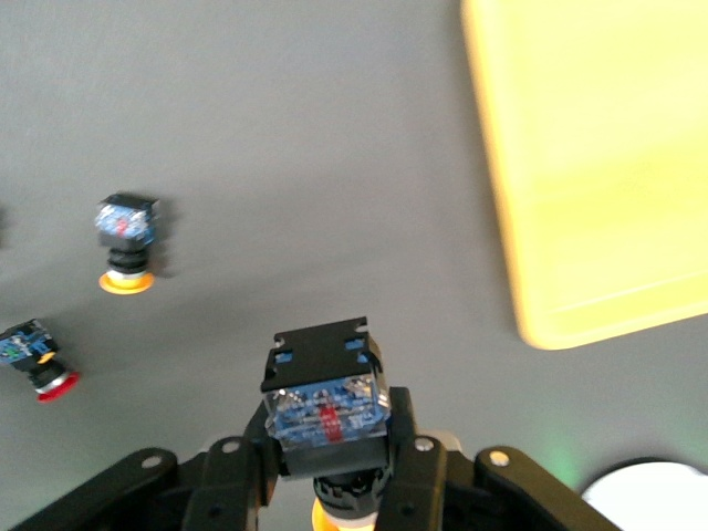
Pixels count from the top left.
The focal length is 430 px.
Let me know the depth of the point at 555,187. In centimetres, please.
Maybe 35 cm.
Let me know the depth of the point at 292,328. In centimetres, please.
Maybe 42 cm.
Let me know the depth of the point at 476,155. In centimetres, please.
Maybe 34 cm.
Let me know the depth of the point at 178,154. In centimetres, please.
Maybe 34 cm.
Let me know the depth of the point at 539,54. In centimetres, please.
Maybe 30 cm.
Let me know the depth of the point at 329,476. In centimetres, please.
Maybe 14 cm.
